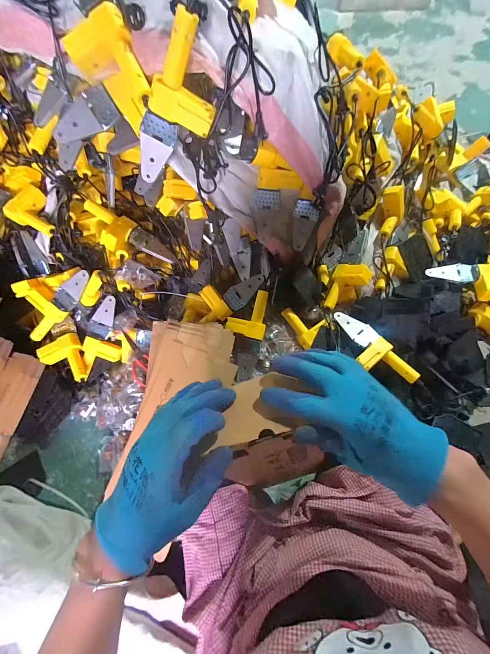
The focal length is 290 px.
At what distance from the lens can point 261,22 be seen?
542mm

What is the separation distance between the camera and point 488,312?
906 mm

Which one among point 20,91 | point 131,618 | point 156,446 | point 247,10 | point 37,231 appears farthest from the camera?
point 37,231

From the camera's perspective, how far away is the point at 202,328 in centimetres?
82.1

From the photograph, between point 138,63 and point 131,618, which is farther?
point 131,618

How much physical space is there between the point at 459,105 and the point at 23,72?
1.847 meters

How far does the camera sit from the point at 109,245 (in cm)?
79.7

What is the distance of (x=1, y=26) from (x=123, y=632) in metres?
1.307

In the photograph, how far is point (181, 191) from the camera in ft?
2.546

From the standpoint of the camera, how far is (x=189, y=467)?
0.244 m

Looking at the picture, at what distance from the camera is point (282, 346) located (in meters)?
0.866

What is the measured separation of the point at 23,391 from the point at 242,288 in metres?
0.724

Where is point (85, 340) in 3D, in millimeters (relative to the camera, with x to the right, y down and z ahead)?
(-498, 43, 907)

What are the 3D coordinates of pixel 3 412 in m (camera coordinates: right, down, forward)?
(-0.689, 0.243, 0.826)

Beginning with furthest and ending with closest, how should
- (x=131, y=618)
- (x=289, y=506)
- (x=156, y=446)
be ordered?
(x=131, y=618) > (x=289, y=506) > (x=156, y=446)

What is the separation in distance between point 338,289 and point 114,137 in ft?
2.428

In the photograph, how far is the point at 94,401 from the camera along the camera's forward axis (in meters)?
0.900

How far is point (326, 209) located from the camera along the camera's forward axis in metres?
0.727

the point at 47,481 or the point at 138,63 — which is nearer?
the point at 138,63

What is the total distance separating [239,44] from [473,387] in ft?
3.223

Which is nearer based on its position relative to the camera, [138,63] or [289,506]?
[289,506]

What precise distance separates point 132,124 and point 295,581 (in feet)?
2.627

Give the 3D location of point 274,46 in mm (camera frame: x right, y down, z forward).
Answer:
(55, -521, 539)
